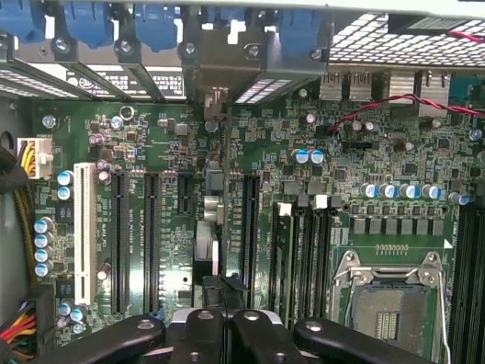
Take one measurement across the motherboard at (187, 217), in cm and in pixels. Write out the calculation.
Physical size: about 27.4 cm
Edge pixels: (36, 210), (458, 230)
Size in pixels = sqrt((458 - 36)^2 + (230 - 210)^2) = 422 px
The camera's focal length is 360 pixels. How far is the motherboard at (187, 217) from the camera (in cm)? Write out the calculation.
Distance from the camera = focal length * physical size / size in pixels = 360 * 27.4 / 422 = 23.4 cm
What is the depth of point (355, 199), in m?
0.23
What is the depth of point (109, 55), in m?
0.12
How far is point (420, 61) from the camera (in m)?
0.18
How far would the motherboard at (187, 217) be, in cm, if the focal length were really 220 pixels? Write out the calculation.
Distance from the camera = focal length * physical size / size in pixels = 220 * 27.4 / 422 = 14.3 cm
